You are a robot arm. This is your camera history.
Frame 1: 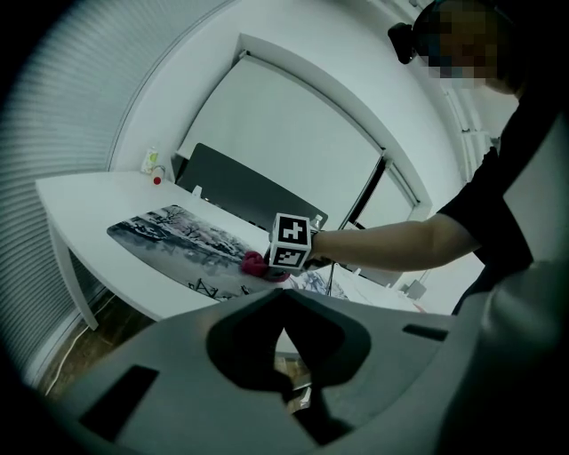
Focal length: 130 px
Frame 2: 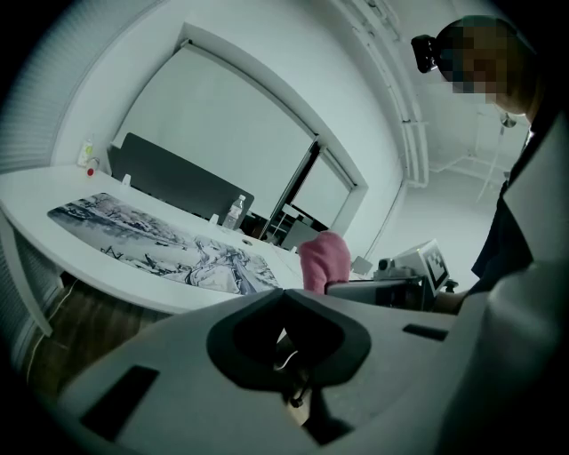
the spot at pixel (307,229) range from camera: 1.074 m
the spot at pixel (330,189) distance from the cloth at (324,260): 1.422 m
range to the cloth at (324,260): 0.149 m
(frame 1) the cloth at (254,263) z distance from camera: 0.341 m
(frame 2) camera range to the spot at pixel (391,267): 0.170 m
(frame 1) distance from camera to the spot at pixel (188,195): 0.575 m
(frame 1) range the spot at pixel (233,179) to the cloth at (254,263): 0.459 m
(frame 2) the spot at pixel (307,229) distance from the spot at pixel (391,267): 0.905 m
